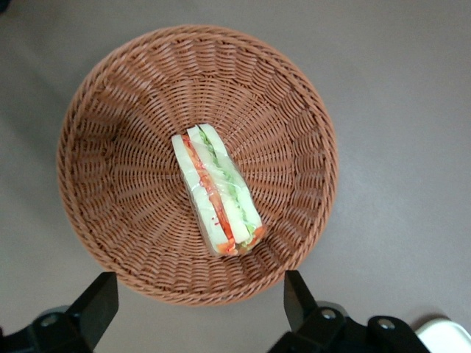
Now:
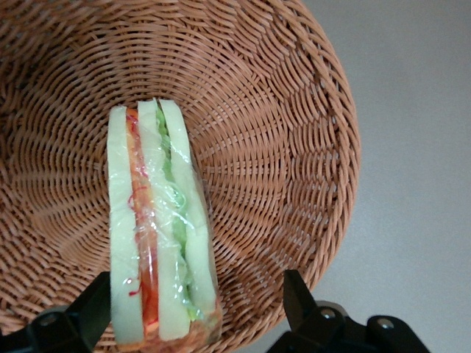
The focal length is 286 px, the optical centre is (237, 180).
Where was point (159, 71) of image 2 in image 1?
[194, 108]
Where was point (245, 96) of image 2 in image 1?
[251, 110]
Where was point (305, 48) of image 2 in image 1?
[280, 72]
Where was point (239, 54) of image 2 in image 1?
[241, 85]
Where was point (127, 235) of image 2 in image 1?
[204, 199]
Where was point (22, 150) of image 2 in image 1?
[120, 178]
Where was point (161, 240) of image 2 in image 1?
[223, 196]
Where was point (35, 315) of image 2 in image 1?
[152, 279]
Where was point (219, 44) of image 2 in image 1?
[227, 82]
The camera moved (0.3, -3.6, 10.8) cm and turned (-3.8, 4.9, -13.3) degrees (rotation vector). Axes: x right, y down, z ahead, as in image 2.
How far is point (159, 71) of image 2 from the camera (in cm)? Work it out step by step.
Match in image 1: (194, 108)
Lens distortion: small
Corrected for the turn = (194, 108) rotated by (3.8, -4.9, 13.3) degrees = (188, 75)
Shift in x = 188 - 159 = 29 px
Pixels from centre = 188 - 237 = -49 px
Depth = (focal length * move right - pixels from centre * move ahead) / shift = (286 * 0.3 - (-49) * 10.8) / 29 = (85.8 - (-529.2)) / 29 = 615 / 29 = 21.2 cm
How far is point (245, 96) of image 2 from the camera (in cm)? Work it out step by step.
Match in image 1: (251, 110)
Lens distortion: small
Corrected for the turn = (251, 110) rotated by (3.8, -4.9, 13.3) degrees = (245, 92)
Shift in y = 92 - 96 = -4 px, too small to triangulate
Estimated depth ~ 22.0 cm
